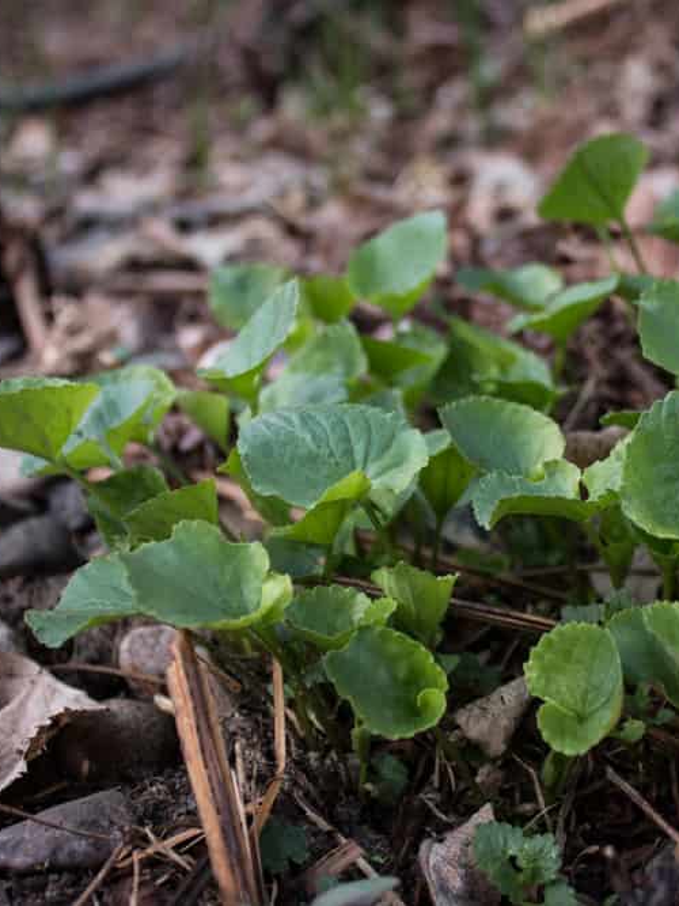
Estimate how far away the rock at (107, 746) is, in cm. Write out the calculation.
Edges: (51, 740), (178, 740)
Real span ≈ 3.0 cm
Apparent span = 178 − 51 = 127 px
Focal length ≈ 2250 px
Distance from the camera = focal length × real span / apparent span = 2250 × 3.0 / 127 = 53.1 cm
